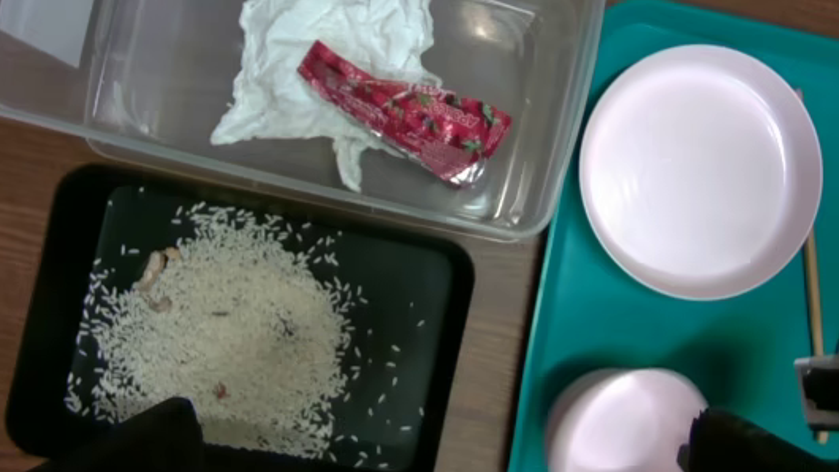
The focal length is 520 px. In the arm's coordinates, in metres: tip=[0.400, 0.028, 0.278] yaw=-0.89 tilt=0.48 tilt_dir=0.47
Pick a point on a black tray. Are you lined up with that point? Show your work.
Black tray: at (412, 270)
Where the gripper would land: (405, 296)
Offset right in the picture ≈ 0.004 m
Offset up in the picture ≈ 0.020 m
Picture right, in the arm's axes = (cos(yaw), sin(yaw)) = (cos(-0.89), sin(-0.89)) = (0.629, -0.777)
Picture up, in the arm's axes = (-sin(yaw), cos(yaw)) = (0.777, 0.629)
Move = offset right × picture right + offset up × picture up = 0.004 × (0.629, -0.777) + 0.020 × (0.777, 0.629) = (0.018, 0.009) m
New position = tip + move = (0.400, 0.028) + (0.018, 0.009) = (0.418, 0.037) m
Distance to move = √(0.018² + 0.009²) = 0.02012 m
Lined up (within 0.02 m)? 0.02012 ≥ 0.02, so no
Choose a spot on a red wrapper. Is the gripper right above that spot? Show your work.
Red wrapper: at (448, 130)
Where the gripper would land: (405, 296)
Offset right in the picture ≈ 0.026 m
Offset up in the picture ≈ 0.113 m
Picture right, in the arm's axes = (cos(yaw), sin(yaw)) = (cos(-0.89), sin(-0.89)) = (0.629, -0.777)
Picture up, in the arm's axes = (-sin(yaw), cos(yaw)) = (0.777, 0.629)
Move = offset right × picture right + offset up × picture up = 0.026 × (0.629, -0.777) + 0.113 × (0.777, 0.629) = (0.104, 0.051) m
New position = tip + move = (0.400, 0.028) + (0.104, 0.051) = (0.504, 0.079) m
Distance to move = √(0.104² + 0.051²) = 0.116 m
Lined up (within 0.02 m)? 0.116 ≥ 0.02, so no
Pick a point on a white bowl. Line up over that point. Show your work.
White bowl: at (702, 159)
Where the gripper would land: (405, 296)
Offset right in the picture ≈ 0.224 m
Offset up in the picture ≈ 0.105 m
Picture right, in the arm's axes = (cos(yaw), sin(yaw)) = (cos(-0.89), sin(-0.89)) = (0.629, -0.777)
Picture up, in the arm's axes = (-sin(yaw), cos(yaw)) = (0.777, 0.629)
Move = offset right × picture right + offset up × picture up = 0.224 × (0.629, -0.777) + 0.105 × (0.777, 0.629) = (0.222, -0.108) m
New position = tip + move = (0.400, 0.028) + (0.222, -0.108) = (0.622, -0.080) m
Distance to move = √(0.222² + (-0.108)²) = 0.247 m
Lined up before the move (within 0.02 m)? 0.247 ≥ 0.02, so no
